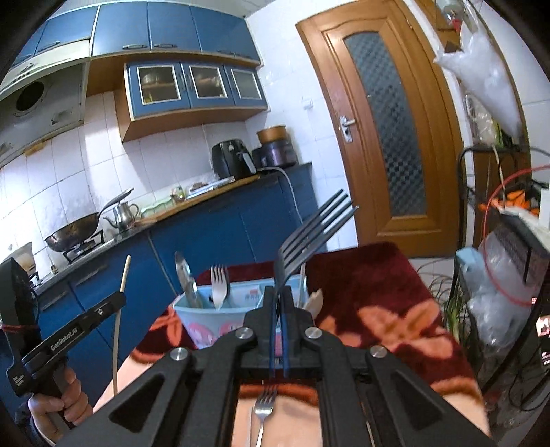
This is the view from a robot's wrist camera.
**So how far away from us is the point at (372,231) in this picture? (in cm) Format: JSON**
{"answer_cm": 138.6}

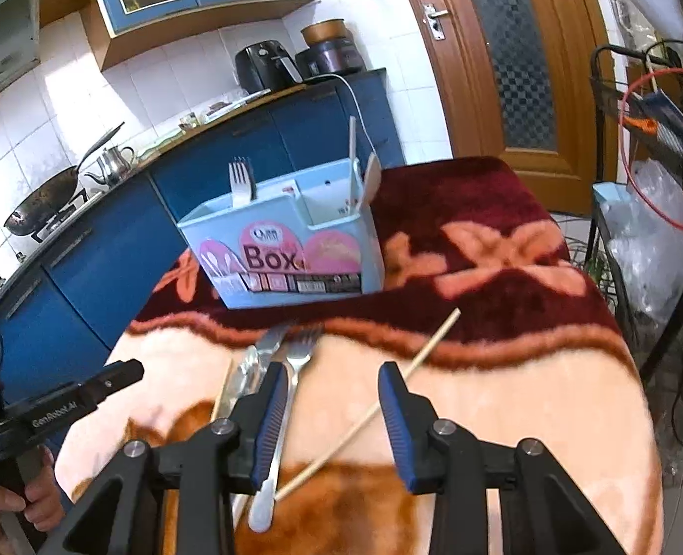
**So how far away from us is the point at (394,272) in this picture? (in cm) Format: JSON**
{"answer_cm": 31.8}

